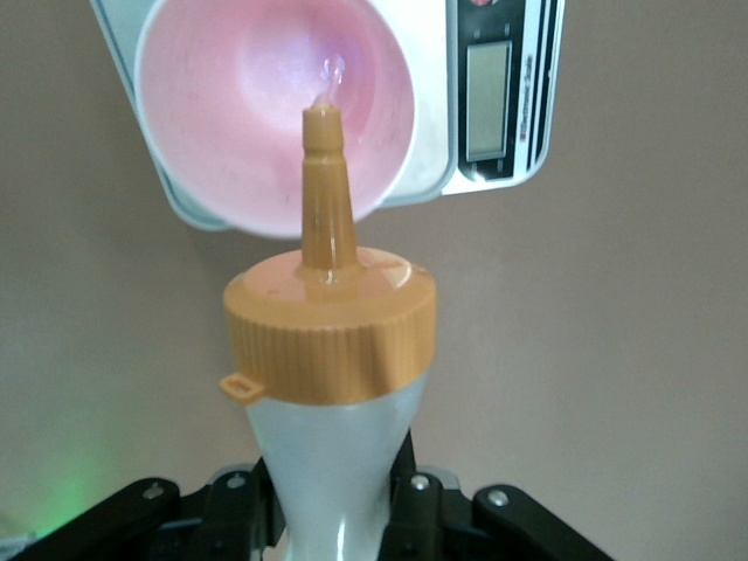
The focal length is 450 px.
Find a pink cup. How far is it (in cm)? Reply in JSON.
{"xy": [229, 70], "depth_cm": 17.4}
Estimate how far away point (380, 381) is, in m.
0.097
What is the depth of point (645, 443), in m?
0.438
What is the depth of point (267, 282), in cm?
10.7
